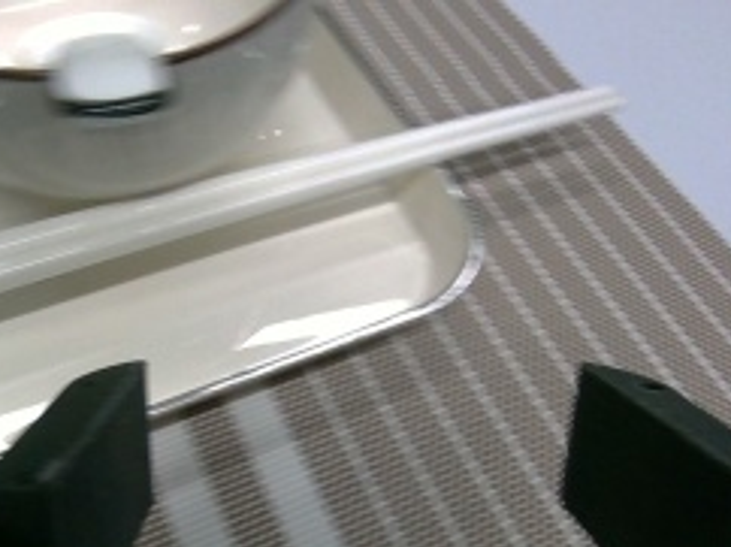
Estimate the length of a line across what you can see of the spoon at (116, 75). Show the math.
True size ≈ 1.8 cm
Edge pixels: (49, 75), (167, 75)
Size in pixels = 167 - 49 = 118 px
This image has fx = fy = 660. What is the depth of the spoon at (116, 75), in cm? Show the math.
Depth = focal length × true size / size in pixels = 660 × 1.8 / 118 = 10.1 cm
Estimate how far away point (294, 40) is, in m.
0.151
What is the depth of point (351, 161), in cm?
18.0
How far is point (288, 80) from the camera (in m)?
0.162
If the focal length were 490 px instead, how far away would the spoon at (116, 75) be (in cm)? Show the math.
Depth = focal length × true size / size in pixels = 490 × 1.8 / 118 = 7.5 cm
